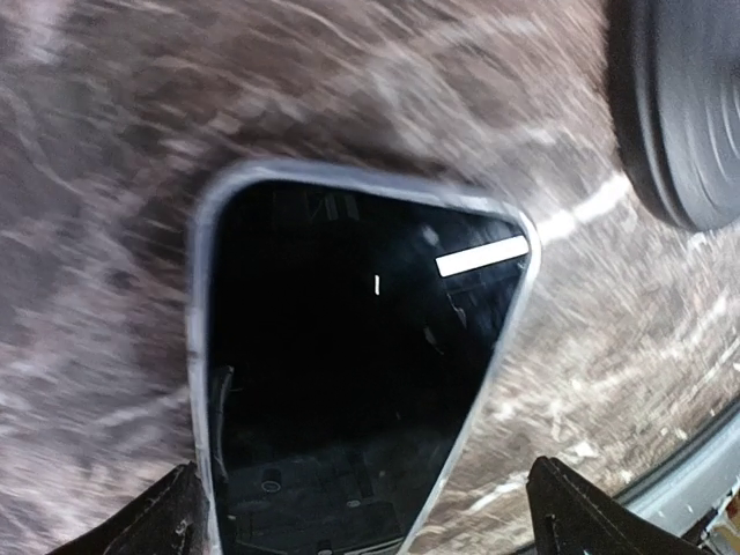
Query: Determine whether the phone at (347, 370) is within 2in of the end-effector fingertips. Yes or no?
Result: yes
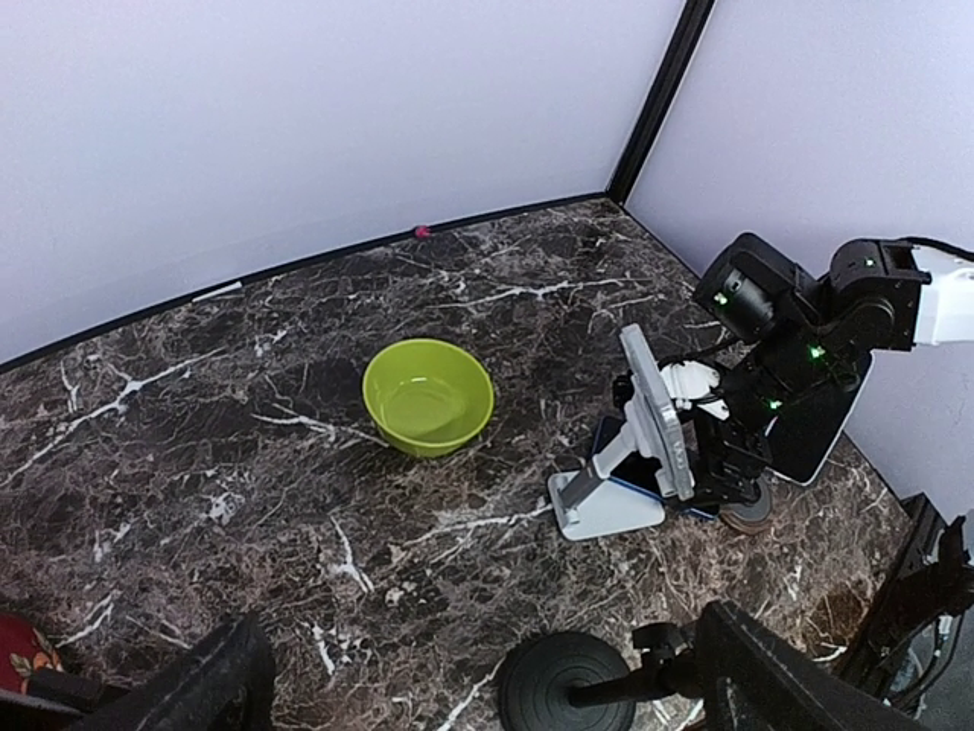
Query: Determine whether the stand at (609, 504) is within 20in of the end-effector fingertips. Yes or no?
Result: yes
